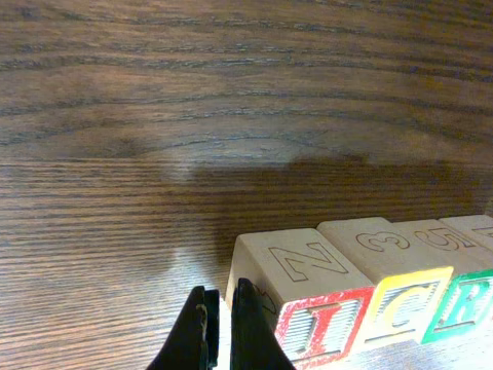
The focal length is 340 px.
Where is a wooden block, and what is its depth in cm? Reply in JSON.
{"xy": [483, 268], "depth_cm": 10.6}
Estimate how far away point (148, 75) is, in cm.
7.8
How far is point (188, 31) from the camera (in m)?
0.077
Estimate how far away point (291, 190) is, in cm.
10.6
